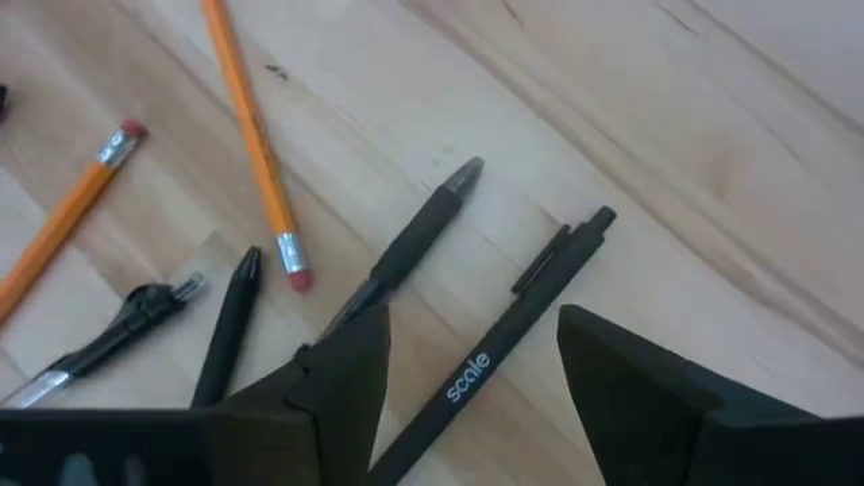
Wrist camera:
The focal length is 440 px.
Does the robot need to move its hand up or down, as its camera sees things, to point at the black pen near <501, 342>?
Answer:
down
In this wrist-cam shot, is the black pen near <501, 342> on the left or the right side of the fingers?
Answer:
right
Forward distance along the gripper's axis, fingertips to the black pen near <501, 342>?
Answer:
approximately 2.7 cm
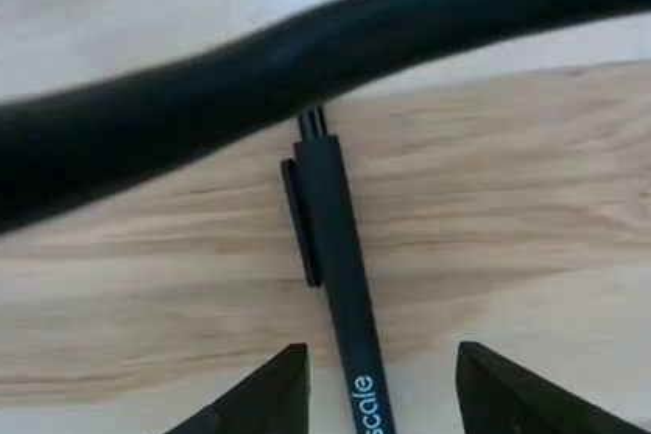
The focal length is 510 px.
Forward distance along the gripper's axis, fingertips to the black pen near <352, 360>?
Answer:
approximately 1.1 cm
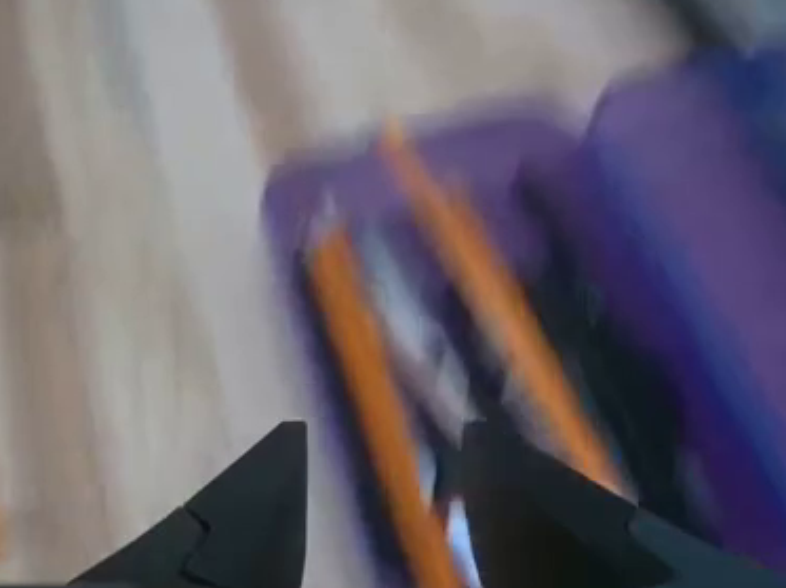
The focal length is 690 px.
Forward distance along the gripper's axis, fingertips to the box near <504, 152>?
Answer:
approximately 20.8 cm
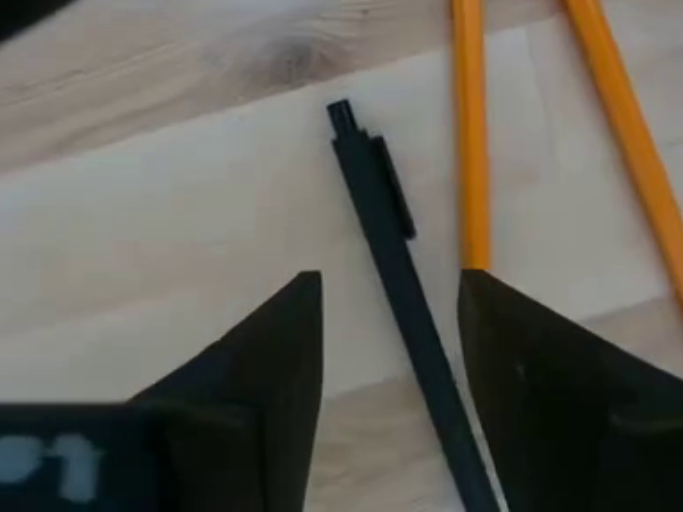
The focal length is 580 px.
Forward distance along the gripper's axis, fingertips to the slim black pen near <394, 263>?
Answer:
approximately 5.0 cm
